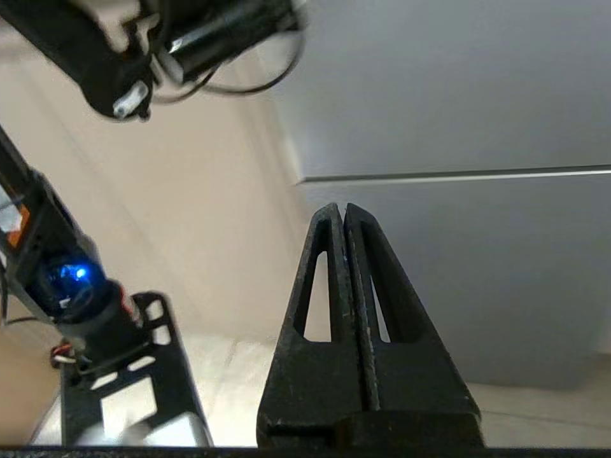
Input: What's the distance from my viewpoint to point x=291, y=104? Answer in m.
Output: 0.623 meters from the camera.
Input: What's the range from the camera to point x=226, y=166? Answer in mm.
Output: Close to 922 millimeters.
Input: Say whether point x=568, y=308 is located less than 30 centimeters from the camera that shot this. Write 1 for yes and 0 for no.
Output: 0
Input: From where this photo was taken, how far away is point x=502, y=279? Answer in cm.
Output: I'd say 78.3 centimeters.
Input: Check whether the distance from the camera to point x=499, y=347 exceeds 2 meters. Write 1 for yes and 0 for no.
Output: 0
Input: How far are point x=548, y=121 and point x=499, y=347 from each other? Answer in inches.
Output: It comes to 23.4 inches.
